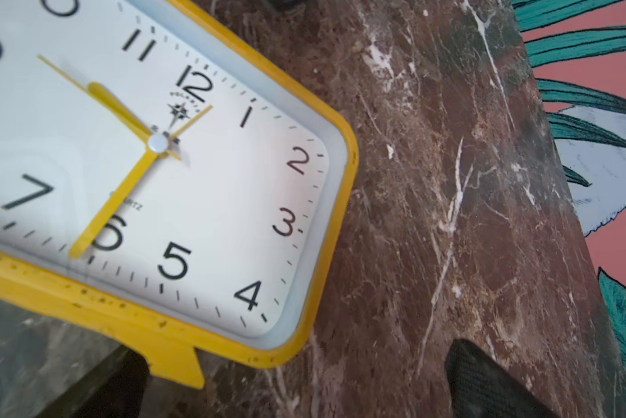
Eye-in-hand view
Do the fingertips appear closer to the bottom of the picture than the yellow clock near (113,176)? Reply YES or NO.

YES.

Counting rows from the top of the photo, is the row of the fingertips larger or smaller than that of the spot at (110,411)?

Smaller.

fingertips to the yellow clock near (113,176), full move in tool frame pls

7.2 cm left, 3.7 cm up, 4.3 cm forward.

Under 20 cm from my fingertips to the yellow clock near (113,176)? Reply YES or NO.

YES.

